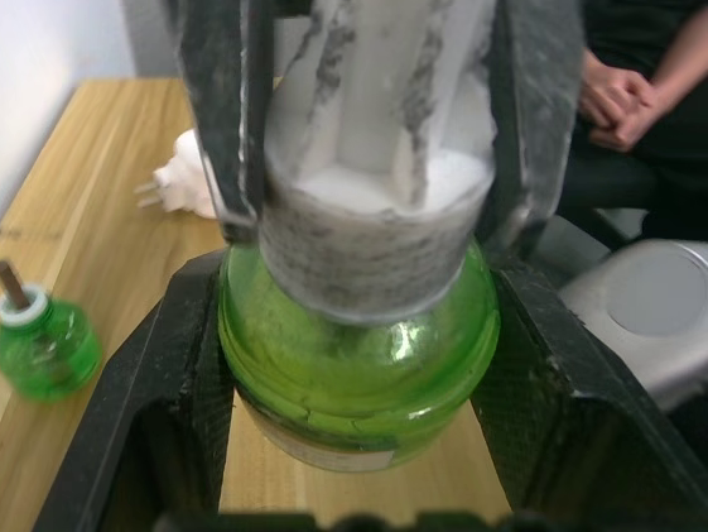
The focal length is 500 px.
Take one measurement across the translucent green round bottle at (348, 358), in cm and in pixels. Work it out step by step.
Actual size ≈ 3.5 cm
Edge pixels: (229, 360), (492, 357)
Size in the image = √((492 − 229)² + (360 − 357)²) = 263 px
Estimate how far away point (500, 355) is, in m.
0.071
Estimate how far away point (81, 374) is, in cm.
24.7
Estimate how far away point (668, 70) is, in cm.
82.8
